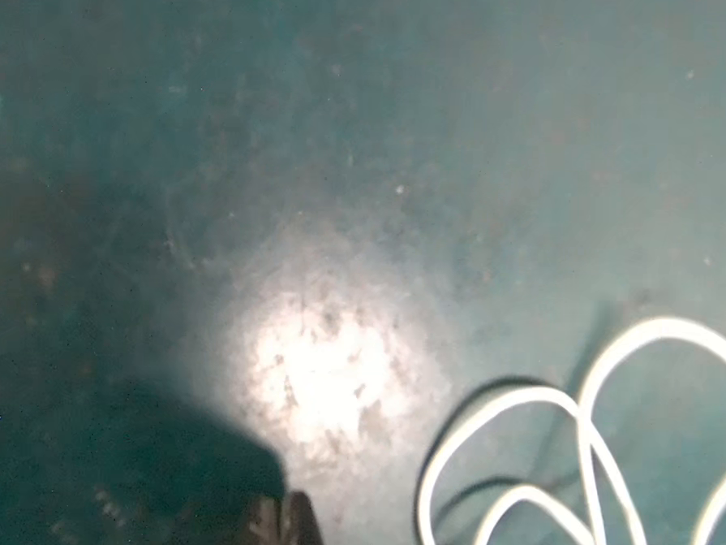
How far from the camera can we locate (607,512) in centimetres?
13.9

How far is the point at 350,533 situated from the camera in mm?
109

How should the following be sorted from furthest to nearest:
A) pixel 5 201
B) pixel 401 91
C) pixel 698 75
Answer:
pixel 698 75, pixel 401 91, pixel 5 201

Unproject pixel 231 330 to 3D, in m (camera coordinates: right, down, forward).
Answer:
(-0.023, 0.009, 0.091)

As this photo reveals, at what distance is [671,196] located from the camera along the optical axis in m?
0.129

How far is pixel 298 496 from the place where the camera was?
9.6 centimetres

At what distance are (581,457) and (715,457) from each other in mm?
42

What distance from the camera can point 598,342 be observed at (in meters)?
0.128

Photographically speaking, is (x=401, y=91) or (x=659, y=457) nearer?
(x=401, y=91)

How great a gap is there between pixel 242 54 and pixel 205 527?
0.248ft

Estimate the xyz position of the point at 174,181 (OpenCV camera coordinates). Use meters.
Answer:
(-0.030, -0.013, 0.081)

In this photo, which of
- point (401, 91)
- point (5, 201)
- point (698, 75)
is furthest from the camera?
point (698, 75)

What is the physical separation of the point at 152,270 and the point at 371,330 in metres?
0.041

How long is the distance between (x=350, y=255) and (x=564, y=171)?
0.156ft

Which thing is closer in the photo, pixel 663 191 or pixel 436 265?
pixel 436 265

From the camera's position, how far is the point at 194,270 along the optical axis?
86 mm

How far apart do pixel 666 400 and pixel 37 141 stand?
14.0 cm

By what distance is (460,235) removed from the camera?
107 mm

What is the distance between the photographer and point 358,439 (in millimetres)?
106

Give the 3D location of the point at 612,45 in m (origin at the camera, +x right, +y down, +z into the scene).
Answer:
(0.048, -0.042, 0.114)

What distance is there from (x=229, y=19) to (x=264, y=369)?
5.4 cm

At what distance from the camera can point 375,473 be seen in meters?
0.109

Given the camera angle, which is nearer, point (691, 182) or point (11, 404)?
point (11, 404)
